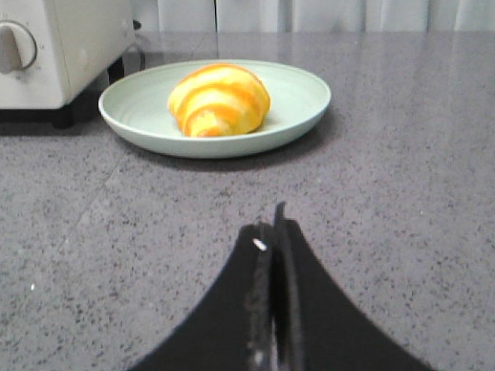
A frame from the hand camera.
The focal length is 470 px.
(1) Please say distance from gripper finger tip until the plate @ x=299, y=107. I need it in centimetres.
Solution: I estimate 31.9 centimetres.
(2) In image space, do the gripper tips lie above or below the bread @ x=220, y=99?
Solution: The gripper tips appear below the bread @ x=220, y=99 in the 2D image.
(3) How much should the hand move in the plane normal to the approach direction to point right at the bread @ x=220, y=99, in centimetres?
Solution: It's 3.6 centimetres to the left and 3.1 centimetres down.
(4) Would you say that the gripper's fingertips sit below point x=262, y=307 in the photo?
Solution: No.
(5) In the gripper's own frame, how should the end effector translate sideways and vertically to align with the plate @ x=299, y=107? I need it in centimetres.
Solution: To line the gripper up with the plate @ x=299, y=107 in its own frame, it should move 2.9 centimetres to the right and 6.0 centimetres down.
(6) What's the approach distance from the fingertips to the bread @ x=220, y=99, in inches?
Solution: About 9.4 inches.
